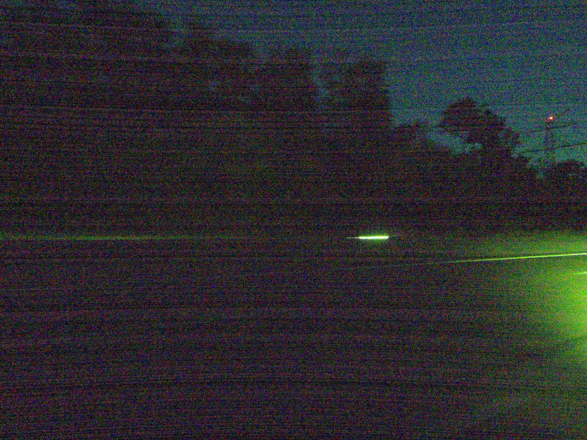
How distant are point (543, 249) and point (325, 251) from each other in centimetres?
1564

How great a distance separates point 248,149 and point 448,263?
76.7 ft

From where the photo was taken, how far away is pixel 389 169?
44.4 m

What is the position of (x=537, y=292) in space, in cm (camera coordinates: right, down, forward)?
(549, 159, 848)

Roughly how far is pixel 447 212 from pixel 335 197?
21508 millimetres

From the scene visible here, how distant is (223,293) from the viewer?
7.21m

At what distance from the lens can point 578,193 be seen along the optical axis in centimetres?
7521

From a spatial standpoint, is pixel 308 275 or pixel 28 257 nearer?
pixel 28 257

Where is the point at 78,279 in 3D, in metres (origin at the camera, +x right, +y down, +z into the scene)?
(-5.04, 1.35, 8.17)

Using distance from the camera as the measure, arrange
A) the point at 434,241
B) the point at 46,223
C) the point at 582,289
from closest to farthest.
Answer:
1. the point at 582,289
2. the point at 434,241
3. the point at 46,223

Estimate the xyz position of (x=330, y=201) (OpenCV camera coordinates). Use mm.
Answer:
(4187, -2015, 41921)

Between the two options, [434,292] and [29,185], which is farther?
[29,185]

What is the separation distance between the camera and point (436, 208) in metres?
53.3

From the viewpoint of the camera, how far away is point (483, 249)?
59.3ft

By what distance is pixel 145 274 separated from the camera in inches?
357

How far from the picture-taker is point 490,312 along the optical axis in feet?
21.4

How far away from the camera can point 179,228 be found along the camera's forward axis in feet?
108

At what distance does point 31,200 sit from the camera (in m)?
26.5

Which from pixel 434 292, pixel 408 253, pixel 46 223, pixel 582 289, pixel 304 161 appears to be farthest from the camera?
pixel 304 161

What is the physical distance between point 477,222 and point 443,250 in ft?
151

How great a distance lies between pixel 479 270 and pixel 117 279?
36.4ft

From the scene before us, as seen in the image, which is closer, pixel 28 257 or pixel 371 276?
pixel 28 257

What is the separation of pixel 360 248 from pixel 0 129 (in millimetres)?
39509
